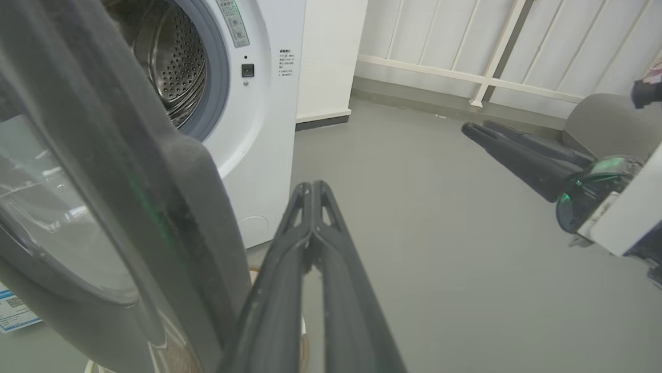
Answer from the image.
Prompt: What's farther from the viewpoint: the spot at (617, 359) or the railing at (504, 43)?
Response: The railing at (504, 43)

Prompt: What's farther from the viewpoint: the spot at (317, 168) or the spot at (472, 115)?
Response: The spot at (472, 115)

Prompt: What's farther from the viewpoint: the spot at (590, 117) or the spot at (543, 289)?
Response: The spot at (590, 117)

